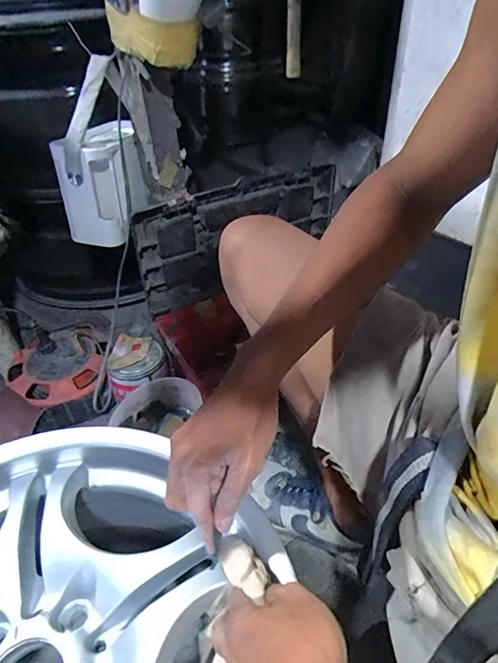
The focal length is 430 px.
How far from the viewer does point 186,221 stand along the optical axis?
2.412ft

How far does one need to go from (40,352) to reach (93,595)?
1.726ft

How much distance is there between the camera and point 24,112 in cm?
78.8

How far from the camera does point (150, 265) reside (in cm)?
75.6

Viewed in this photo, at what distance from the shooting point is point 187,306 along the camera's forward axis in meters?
0.821

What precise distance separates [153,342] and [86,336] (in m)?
0.167

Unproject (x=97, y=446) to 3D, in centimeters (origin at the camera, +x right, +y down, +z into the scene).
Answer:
(-17.4, 13.2, 49.4)

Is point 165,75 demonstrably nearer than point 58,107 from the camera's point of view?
Yes

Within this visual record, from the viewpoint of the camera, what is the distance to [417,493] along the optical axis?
32.5 cm

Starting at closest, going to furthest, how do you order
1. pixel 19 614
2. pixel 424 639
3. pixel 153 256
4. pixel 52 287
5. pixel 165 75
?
1. pixel 424 639
2. pixel 19 614
3. pixel 165 75
4. pixel 153 256
5. pixel 52 287

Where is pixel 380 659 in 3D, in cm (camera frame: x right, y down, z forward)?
(13.9, 34.8, 45.5)

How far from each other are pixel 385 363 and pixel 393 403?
39mm

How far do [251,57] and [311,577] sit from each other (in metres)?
1.595

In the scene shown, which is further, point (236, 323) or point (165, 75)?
point (236, 323)

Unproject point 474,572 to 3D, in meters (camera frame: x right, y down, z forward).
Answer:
(0.137, 0.146, 0.262)

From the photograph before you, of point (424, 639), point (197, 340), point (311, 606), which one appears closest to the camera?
point (311, 606)

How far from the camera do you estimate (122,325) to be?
1011 mm

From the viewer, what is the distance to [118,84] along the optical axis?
2.038 ft

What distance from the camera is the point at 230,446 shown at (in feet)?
1.131

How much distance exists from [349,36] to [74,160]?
1.351 meters

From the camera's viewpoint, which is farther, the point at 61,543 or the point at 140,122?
the point at 140,122

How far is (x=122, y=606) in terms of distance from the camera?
38.8cm

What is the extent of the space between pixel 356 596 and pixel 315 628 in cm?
35.6
